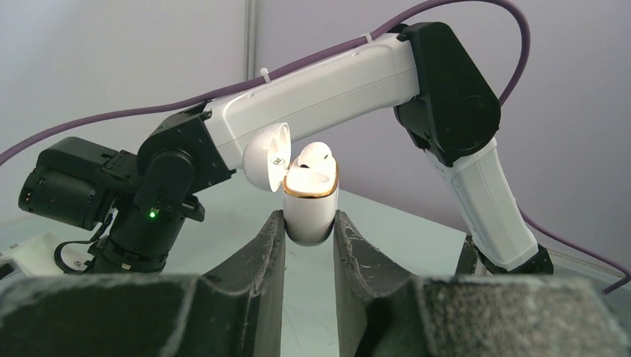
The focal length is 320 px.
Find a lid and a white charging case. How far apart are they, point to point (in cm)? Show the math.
Lid: pixel (268, 149), depth ≈ 12.3 cm
White charging case: pixel (270, 169), depth ≈ 12.4 cm
Gap in the image plane ≈ 0.8 cm
Depth gap = 12.4 − 12.3 = 0.1 cm
Straight-line distance = √(gap in the image plane² + depth gap²) = √(0.8² + 0.1²) = 0.8 cm
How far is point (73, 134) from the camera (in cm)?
61.6
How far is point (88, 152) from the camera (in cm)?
26.7
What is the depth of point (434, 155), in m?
0.33
